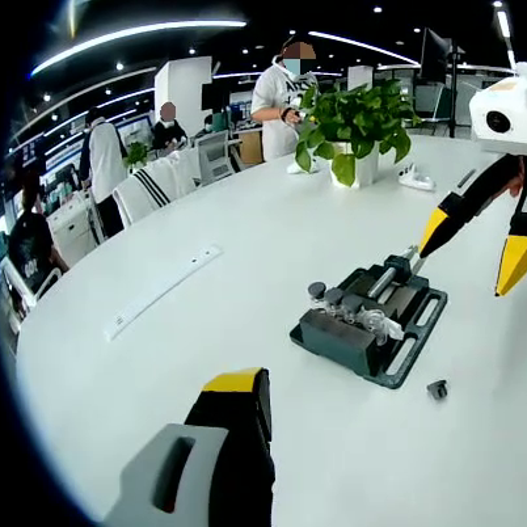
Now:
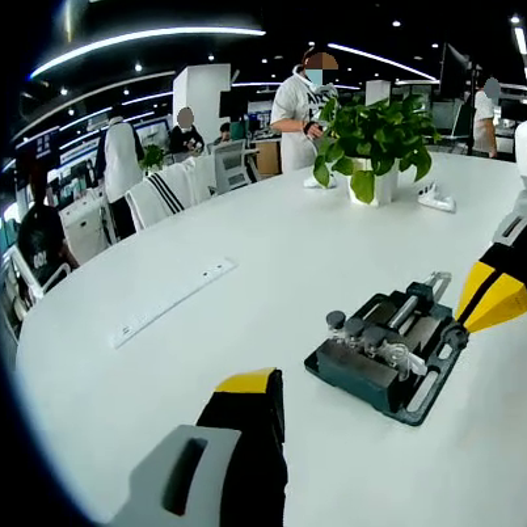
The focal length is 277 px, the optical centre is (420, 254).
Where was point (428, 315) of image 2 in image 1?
[405, 285]
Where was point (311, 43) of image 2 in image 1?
[292, 32]
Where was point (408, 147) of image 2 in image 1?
[387, 130]
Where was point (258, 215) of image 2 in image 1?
[243, 202]
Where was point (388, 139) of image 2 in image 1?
[368, 123]
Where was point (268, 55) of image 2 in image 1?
[249, 46]
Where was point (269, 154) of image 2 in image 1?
[252, 143]
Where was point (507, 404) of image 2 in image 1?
[484, 368]
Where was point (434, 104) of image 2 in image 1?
[417, 88]
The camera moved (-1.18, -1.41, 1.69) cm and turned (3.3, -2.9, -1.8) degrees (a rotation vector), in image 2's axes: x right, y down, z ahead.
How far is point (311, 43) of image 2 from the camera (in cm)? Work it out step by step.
Same point in image 1: (292, 32)
Lens distortion: too large to triangulate
Depth by eye ≈ 370.8 cm
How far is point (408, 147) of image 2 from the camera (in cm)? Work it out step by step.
Same point in image 1: (387, 130)
Lens distortion: too large to triangulate
Depth by eye ≈ 65.0 cm
